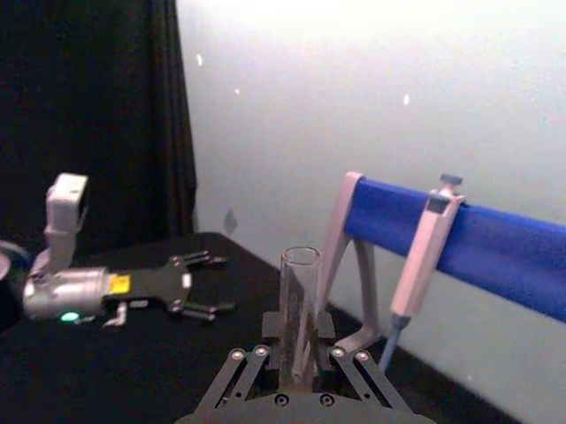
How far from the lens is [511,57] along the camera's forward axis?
14.17 inches

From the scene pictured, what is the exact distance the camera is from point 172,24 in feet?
3.034

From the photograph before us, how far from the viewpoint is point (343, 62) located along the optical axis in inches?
20.97

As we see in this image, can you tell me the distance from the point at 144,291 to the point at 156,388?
13.3 cm

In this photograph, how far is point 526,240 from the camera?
276mm

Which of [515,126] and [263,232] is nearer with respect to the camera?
[515,126]

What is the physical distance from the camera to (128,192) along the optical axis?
97.1cm

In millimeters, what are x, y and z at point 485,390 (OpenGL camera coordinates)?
(262, -230, -443)

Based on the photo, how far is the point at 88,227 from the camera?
36.40 inches

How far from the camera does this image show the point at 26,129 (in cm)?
79.4

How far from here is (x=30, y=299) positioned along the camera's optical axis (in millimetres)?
369

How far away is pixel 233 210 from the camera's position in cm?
89.3

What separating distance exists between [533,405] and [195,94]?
0.930 metres

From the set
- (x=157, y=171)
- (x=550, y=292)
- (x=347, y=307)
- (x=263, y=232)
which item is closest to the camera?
(x=550, y=292)

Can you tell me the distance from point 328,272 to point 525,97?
283mm

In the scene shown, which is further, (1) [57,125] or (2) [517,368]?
(1) [57,125]

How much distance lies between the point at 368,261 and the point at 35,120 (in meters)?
0.813

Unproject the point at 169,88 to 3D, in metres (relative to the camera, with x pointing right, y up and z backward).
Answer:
(-0.304, 0.337, -0.945)

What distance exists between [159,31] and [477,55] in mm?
813

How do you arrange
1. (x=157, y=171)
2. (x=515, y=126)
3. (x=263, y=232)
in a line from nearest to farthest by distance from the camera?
(x=515, y=126)
(x=263, y=232)
(x=157, y=171)

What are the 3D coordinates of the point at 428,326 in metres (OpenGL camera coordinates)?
(0.210, -0.163, -0.494)

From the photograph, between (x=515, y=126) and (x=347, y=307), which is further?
(x=347, y=307)

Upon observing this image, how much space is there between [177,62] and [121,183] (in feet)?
1.200
